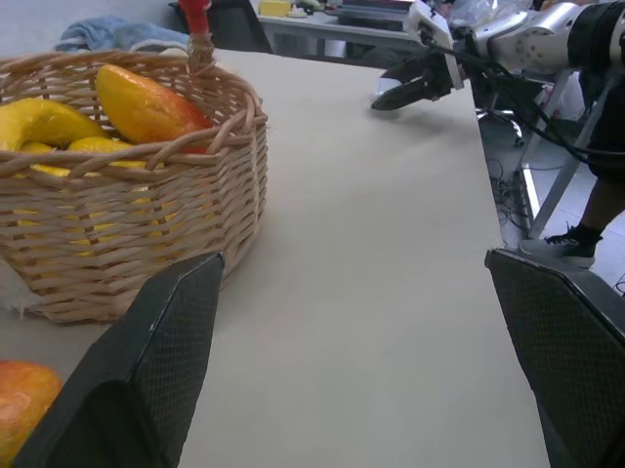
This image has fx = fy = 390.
**Question:** Depth estimate for the surface at 134,359, please. In millimetres, please. A rough figure will do.
**Answer:** 57

**Question:** Measure the surface at 134,359 to the surface at 529,370, straight line. In millimetres, please. A rough figure will do.
**Answer:** 79

**Question:** what is distance of the surface at 194,30 to the camera
In millimetres, please. A rough figure will do.
**Answer:** 293

**Question:** What's the 3D distance the surface at 588,396 to the surface at 194,30, in millimetres? A rough figure will do.
**Answer:** 325

**Question:** Depth comparison between the surface at 438,121 and the surface at 529,370: which is farther?
**Answer:** surface at 438,121

**Question:** The surface at 588,396 or the surface at 407,92, which one's closer?
**Answer:** surface at 588,396

